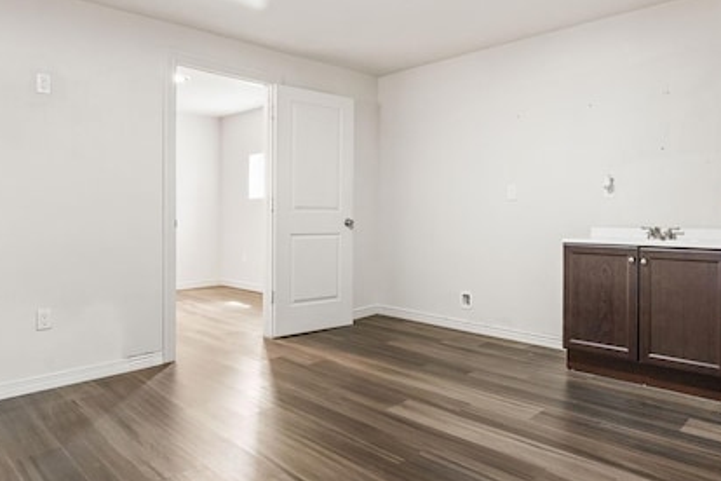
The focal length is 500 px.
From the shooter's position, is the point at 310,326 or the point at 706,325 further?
the point at 310,326

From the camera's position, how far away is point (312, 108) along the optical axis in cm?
442

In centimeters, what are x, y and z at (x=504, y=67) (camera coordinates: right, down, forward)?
(119, -143, 396)

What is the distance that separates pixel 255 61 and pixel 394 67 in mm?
1342

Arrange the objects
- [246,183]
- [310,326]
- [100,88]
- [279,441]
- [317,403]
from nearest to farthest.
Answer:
[279,441], [317,403], [100,88], [310,326], [246,183]

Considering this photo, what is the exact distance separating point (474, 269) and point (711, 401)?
6.60 ft

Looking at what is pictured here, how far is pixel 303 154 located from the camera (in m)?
4.39

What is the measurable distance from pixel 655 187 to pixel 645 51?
911 millimetres

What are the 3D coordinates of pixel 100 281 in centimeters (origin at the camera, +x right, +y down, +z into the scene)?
(-166, 25, 342)

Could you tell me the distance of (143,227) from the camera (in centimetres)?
358

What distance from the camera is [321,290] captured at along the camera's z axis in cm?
456

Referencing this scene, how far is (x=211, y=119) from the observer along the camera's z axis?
7571 millimetres

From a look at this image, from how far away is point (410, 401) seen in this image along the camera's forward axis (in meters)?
2.77

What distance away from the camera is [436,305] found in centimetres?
463

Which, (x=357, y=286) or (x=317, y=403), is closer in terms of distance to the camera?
(x=317, y=403)

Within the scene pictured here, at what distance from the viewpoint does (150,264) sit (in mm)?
3631

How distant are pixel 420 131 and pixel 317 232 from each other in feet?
4.48

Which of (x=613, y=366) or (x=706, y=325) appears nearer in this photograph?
(x=706, y=325)

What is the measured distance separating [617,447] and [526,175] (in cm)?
224

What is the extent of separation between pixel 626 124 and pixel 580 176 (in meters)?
0.47

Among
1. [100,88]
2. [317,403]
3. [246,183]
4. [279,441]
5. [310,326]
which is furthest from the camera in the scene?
[246,183]

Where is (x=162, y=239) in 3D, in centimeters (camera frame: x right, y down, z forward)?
(-137, -2, 367)

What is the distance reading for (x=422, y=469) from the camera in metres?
2.03
